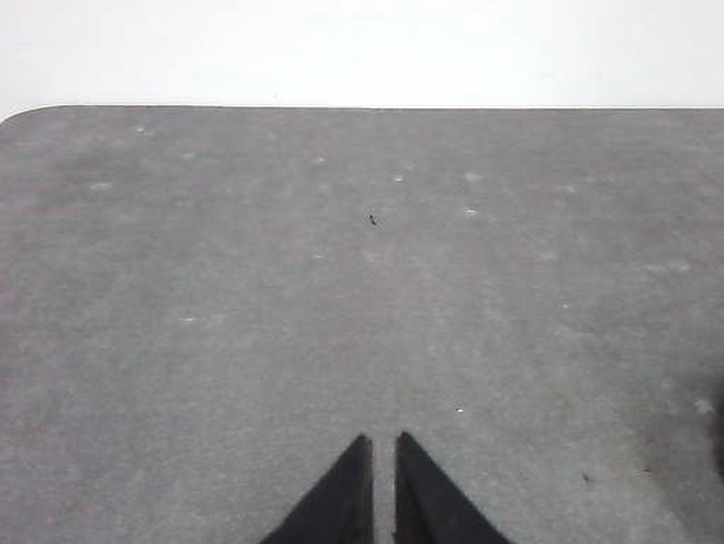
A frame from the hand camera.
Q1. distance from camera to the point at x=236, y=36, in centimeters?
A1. Roughly 67.6 centimeters from the viewpoint.

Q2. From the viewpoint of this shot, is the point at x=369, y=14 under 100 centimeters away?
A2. Yep.

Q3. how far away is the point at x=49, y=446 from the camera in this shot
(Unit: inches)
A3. The point at x=49, y=446 sits about 11.2 inches away.

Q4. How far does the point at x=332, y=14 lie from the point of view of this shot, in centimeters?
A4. 67.1 centimeters.

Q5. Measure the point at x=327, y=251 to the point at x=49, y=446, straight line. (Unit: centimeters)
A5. Around 21.1 centimeters.

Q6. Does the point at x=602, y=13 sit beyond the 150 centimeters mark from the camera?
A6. Nope.

